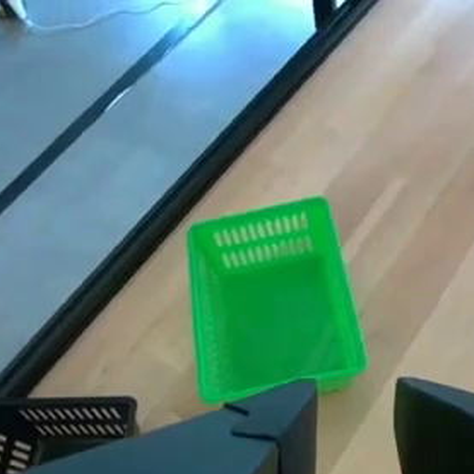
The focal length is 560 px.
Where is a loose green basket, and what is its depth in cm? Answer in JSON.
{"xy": [267, 307], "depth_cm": 44.6}
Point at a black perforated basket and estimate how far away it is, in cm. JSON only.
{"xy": [53, 437], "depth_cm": 40.1}
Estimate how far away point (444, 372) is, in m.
0.405
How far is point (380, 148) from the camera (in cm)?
52.0
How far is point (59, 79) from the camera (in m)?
2.039
